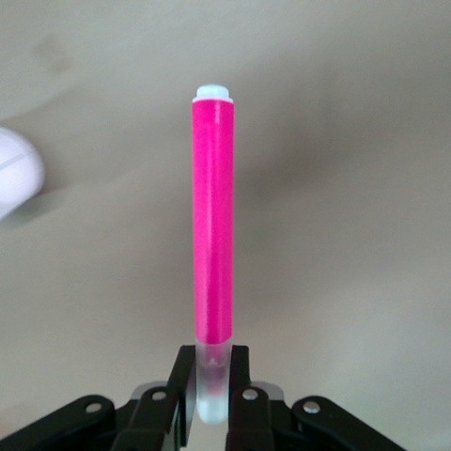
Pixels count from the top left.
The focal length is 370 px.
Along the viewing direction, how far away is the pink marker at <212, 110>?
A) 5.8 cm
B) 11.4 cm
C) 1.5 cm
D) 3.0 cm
B
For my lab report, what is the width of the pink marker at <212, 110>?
1.4 cm
